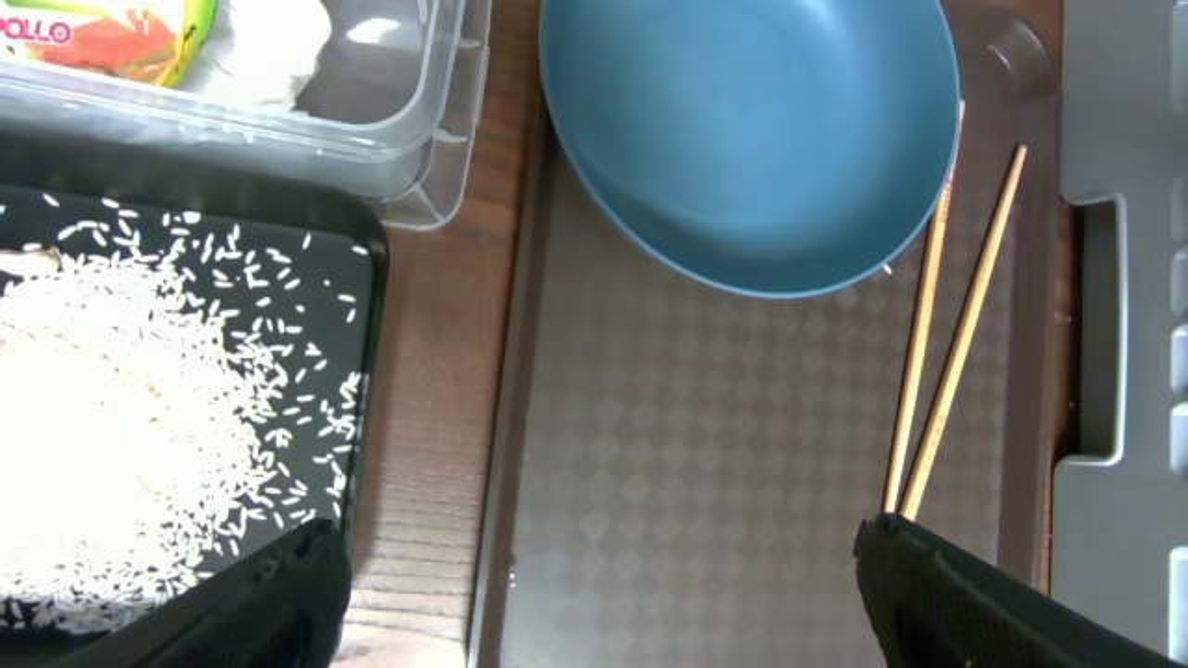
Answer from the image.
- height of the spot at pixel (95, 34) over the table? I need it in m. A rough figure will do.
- It's 0.04 meters up.
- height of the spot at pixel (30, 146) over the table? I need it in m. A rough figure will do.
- It's 0.03 meters up.
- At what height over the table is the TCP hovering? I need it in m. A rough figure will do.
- I'd estimate 0.18 meters.
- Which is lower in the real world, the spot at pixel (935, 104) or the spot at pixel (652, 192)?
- The spot at pixel (652, 192) is lower.
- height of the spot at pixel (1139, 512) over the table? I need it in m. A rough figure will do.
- Its height is 0.02 meters.
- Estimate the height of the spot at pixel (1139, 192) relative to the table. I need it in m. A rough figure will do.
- It's 0.02 meters up.
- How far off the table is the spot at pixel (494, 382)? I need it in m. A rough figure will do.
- It's 0.00 meters up.
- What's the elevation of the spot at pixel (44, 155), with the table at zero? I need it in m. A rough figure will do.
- It's 0.03 meters up.
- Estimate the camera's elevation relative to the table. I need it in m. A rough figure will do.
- It's 0.28 meters up.
